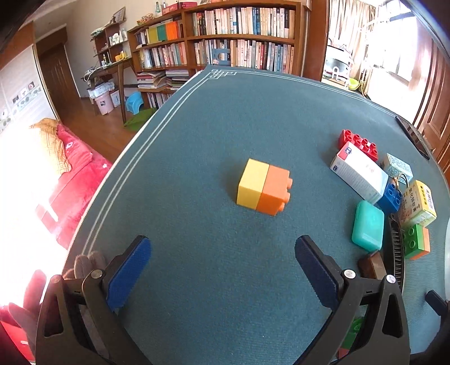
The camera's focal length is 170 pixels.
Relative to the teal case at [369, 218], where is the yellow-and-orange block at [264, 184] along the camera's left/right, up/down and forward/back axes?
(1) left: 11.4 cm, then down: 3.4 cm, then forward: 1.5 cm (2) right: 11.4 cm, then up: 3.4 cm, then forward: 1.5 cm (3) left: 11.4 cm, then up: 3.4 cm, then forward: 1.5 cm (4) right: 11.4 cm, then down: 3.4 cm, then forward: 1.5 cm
3

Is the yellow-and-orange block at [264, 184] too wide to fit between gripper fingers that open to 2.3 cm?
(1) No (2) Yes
2

